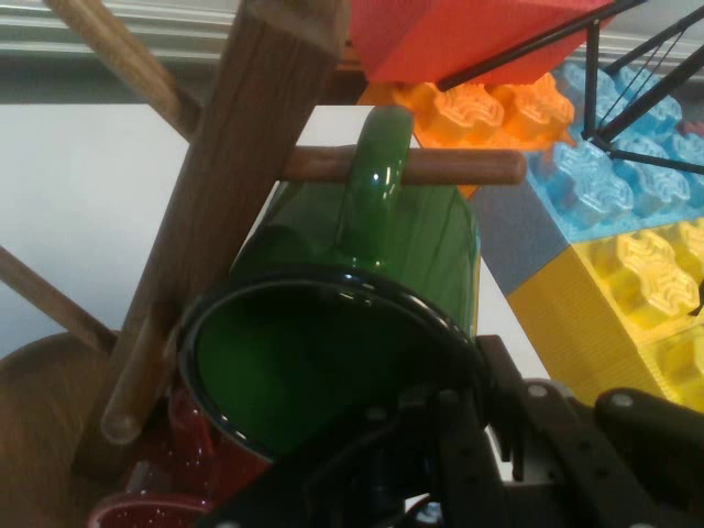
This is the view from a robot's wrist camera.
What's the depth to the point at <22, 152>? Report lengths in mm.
approximately 449 millimetres
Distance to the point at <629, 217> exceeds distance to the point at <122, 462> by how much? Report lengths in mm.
approximately 640 millimetres
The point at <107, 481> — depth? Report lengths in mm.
approximately 343 millimetres
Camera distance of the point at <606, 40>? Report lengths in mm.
approximately 1192 millimetres
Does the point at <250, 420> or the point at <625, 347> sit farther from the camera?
the point at <625, 347>
